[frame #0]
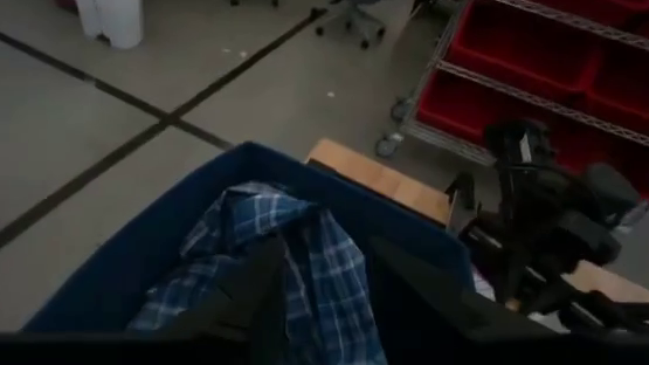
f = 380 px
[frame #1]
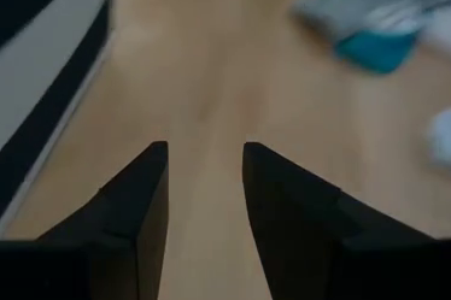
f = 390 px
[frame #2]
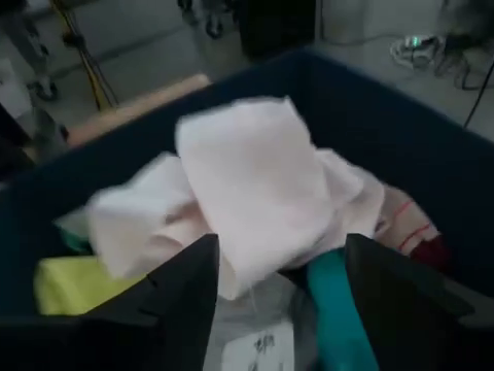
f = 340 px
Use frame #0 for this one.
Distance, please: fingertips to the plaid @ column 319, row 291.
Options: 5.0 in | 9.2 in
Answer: 9.2 in
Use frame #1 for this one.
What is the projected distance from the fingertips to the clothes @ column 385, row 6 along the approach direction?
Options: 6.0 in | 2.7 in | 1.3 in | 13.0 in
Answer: 13.0 in
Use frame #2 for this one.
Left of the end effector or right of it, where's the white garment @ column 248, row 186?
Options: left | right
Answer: left
